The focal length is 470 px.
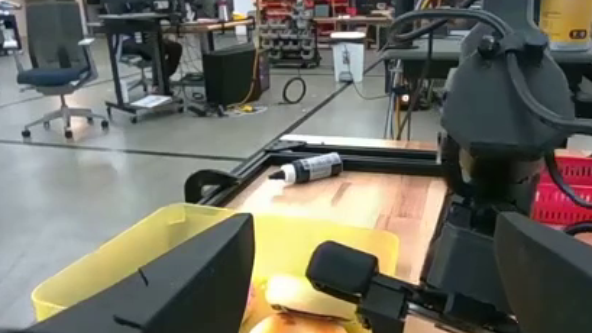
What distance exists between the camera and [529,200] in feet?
0.904

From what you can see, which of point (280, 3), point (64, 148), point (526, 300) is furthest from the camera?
point (280, 3)

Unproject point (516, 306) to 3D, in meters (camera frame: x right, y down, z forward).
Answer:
(0.046, 0.029, 0.095)

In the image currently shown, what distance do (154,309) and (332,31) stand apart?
226.44 inches

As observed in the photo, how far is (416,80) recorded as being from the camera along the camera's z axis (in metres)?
1.069

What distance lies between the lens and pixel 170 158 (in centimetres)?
351.2

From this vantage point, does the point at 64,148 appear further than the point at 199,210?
Yes

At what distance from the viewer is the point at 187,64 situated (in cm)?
561.3

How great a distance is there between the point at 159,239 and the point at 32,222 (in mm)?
2505

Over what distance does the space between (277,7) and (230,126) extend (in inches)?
73.99

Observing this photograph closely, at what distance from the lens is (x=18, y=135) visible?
426.3cm

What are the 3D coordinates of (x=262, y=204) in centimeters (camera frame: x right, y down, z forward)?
(-4.5, 5.3, 66.0)

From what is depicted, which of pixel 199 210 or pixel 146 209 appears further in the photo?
pixel 146 209

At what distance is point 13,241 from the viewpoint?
97.56 inches

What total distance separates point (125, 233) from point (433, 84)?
2.692ft

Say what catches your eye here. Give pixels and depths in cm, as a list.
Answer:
- bin (136, 248): 48.8 cm

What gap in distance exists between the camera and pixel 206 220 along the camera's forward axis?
0.509 metres

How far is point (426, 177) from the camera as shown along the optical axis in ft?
2.363
